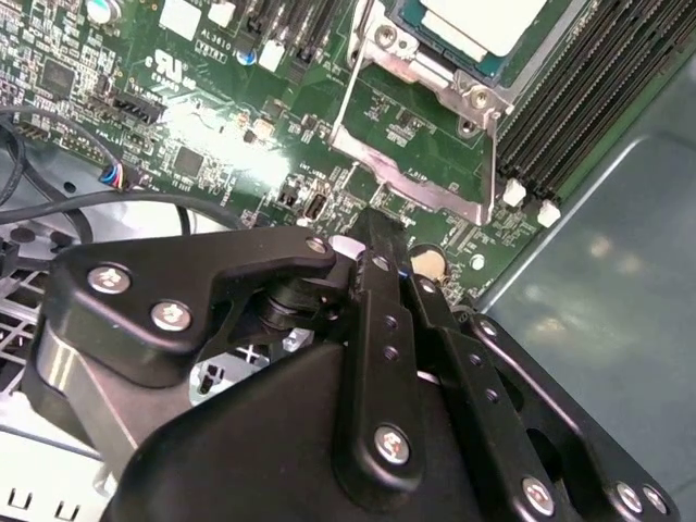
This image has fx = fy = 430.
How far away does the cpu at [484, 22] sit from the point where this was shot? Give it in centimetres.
about 16.2 cm
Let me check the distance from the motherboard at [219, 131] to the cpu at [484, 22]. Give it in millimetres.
about 116 mm
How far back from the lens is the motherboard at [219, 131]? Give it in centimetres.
about 18.7 cm
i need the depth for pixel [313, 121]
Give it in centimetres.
about 18.5 cm
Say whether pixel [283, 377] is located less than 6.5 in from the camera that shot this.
yes
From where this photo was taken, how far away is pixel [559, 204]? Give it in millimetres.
about 209 mm
